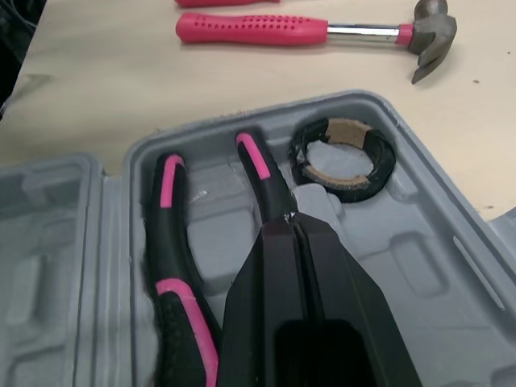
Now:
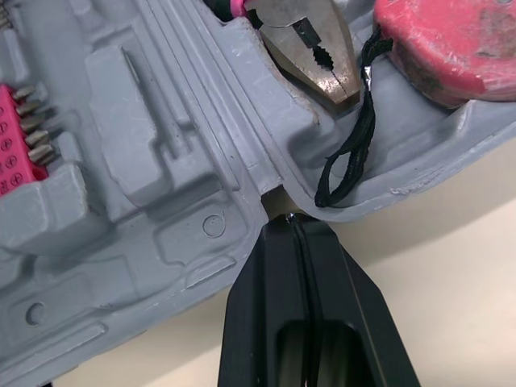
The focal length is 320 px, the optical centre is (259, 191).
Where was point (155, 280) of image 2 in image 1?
out of view
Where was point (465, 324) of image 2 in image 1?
out of view
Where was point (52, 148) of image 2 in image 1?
out of view
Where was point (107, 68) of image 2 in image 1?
out of view
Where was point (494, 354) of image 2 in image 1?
out of view
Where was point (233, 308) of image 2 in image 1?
on the gripper
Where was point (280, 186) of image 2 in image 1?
out of view
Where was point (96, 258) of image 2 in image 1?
out of view
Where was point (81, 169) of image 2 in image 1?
out of view
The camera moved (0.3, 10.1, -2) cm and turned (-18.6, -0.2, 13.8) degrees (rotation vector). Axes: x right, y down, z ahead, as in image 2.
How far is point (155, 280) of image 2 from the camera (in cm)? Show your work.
Same point in image 1: out of view, so can't triangulate
Depth by eye ≈ 10.6 cm
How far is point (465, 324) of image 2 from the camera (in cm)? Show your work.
Same point in image 1: out of view, so can't triangulate
Depth by eye ≈ 9.5 cm
